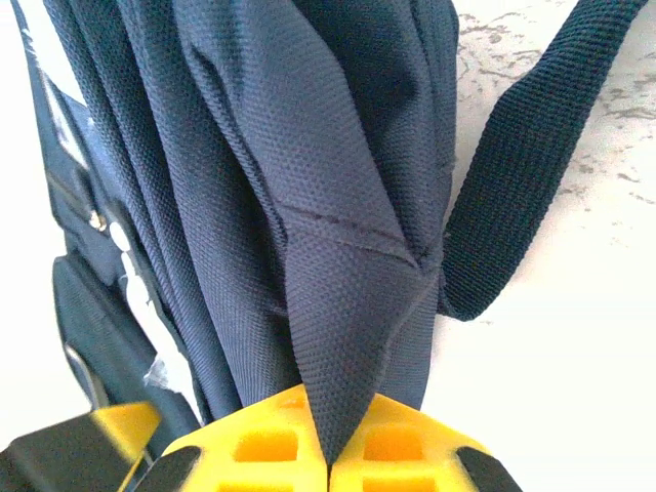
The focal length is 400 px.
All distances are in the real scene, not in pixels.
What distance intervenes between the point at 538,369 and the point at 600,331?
0.068ft

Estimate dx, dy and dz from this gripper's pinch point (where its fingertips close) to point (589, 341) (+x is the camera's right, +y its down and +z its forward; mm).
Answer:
(68, -10, 11)

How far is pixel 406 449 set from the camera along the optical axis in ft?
0.233

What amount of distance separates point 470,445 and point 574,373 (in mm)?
63

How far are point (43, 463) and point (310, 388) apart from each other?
0.178m

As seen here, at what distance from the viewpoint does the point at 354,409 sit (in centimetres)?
6.3

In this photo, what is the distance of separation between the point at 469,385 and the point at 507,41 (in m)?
0.106

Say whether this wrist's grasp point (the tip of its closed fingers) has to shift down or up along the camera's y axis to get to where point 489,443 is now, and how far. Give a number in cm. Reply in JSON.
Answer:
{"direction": "down", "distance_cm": 2.9}

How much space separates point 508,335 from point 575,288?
0.024 meters

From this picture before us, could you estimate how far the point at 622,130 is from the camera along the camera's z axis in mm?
95

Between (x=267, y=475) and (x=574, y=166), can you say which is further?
(x=574, y=166)

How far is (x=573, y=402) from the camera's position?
10.9 cm

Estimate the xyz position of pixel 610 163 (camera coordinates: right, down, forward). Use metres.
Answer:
(0.069, -0.020, 0.097)

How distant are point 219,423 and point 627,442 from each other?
101 mm

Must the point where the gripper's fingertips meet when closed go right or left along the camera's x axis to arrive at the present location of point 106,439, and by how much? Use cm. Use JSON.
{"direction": "left", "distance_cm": 10.7}

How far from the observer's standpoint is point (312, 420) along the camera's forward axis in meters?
0.072

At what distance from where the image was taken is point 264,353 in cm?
8.6

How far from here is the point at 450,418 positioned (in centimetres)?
13.9

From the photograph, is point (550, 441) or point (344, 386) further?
point (550, 441)

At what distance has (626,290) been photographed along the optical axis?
0.098 m

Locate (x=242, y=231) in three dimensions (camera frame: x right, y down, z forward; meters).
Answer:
(-0.017, -0.003, 0.079)

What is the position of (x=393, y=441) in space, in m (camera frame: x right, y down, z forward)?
(0.011, 0.035, 0.071)

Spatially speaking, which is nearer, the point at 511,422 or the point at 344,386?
the point at 344,386

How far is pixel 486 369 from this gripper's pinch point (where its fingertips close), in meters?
0.059

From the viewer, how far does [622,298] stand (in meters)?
0.098

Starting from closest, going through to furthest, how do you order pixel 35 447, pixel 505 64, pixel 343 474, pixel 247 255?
pixel 343 474, pixel 247 255, pixel 505 64, pixel 35 447

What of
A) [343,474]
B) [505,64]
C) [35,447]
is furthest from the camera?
[35,447]
